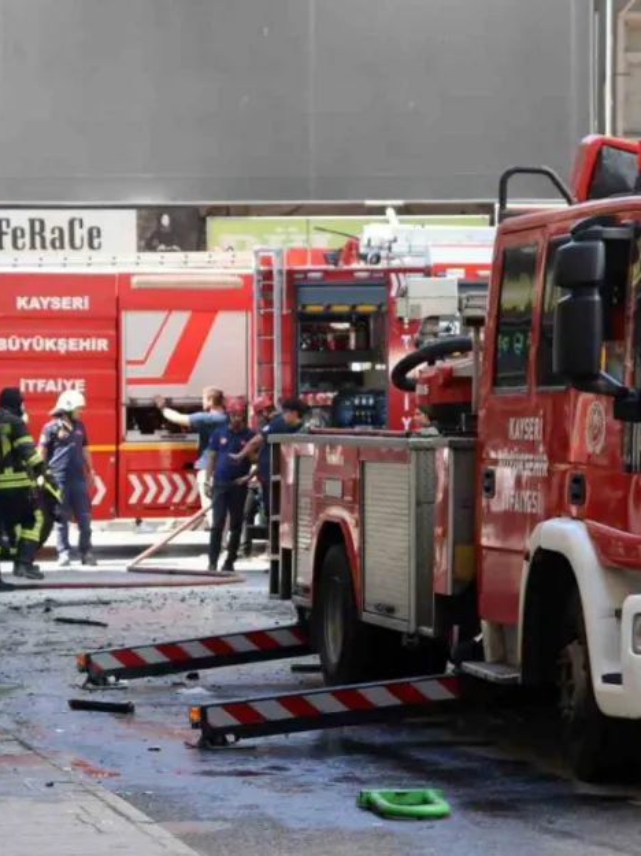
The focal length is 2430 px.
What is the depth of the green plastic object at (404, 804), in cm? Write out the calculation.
Opposite edges: (357, 804), (449, 804)
Real size ~ 35.0 cm
Apparent size = 449 - 357 = 92 px
Depth = focal length * real size / apparent size = 2430 * 35.0 / 92 = 924.5 cm
